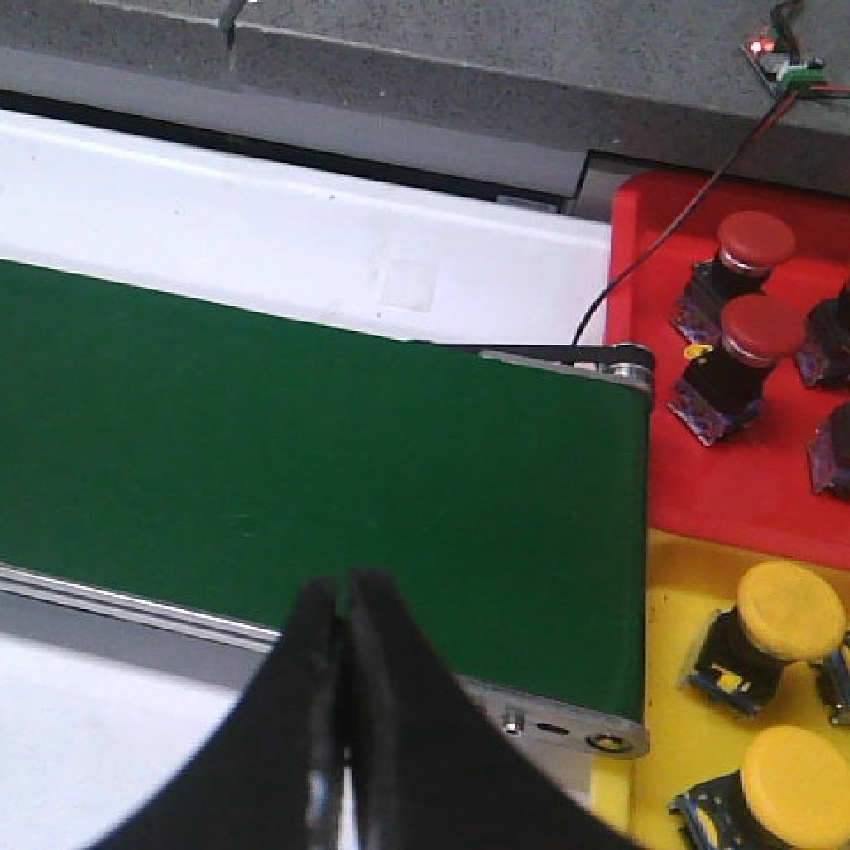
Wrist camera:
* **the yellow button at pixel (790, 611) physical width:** 0.037 m
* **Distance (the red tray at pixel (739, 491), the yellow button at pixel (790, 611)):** 0.128 m
